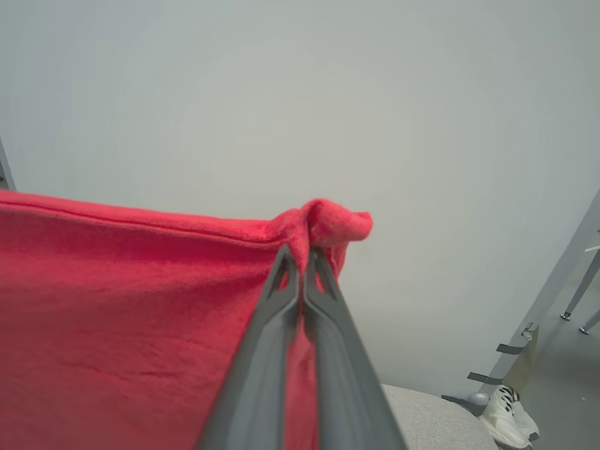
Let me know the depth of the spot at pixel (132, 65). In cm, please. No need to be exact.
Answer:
54 centimeters.
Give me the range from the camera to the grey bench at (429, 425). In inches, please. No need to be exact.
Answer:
18 inches.
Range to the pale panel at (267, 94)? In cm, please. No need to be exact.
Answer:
51 centimeters.
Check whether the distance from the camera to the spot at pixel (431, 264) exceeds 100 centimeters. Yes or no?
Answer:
No.
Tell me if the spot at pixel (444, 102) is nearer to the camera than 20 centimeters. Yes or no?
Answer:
No.
